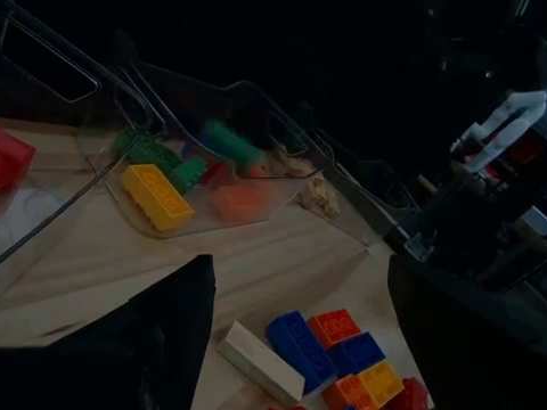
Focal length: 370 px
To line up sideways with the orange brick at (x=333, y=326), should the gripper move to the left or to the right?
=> right
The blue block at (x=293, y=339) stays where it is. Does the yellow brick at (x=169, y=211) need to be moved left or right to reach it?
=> right
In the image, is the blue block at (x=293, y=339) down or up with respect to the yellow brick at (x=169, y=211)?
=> down
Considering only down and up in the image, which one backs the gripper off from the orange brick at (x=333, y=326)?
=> up
